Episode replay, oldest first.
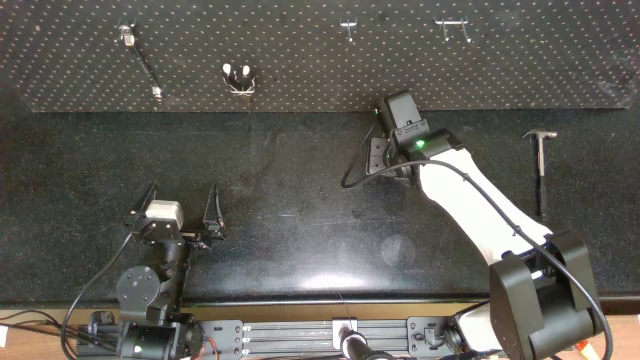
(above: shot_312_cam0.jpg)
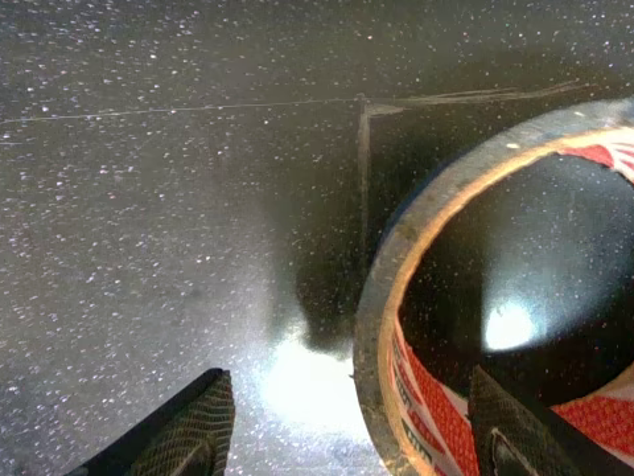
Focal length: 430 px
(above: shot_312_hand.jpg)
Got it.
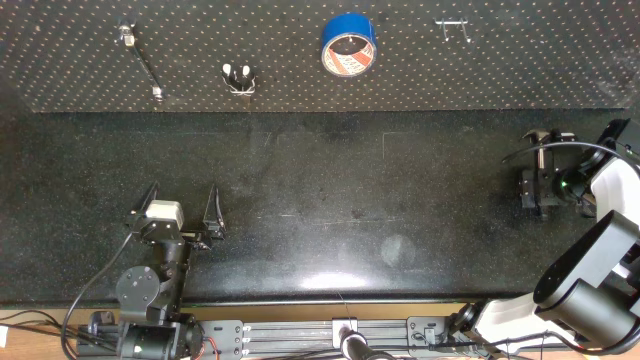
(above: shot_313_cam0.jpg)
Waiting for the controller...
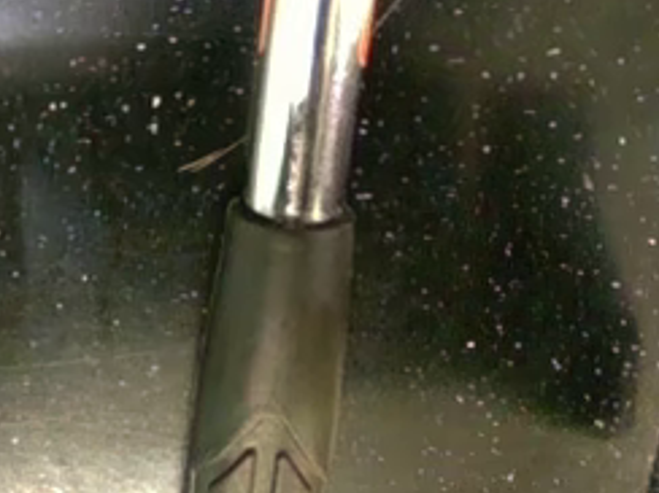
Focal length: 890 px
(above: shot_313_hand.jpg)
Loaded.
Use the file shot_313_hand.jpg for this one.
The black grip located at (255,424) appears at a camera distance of 3.8 inches.
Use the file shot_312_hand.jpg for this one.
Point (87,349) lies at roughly 6.2 inches from the camera.
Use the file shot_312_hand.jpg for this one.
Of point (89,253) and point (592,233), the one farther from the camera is point (89,253).
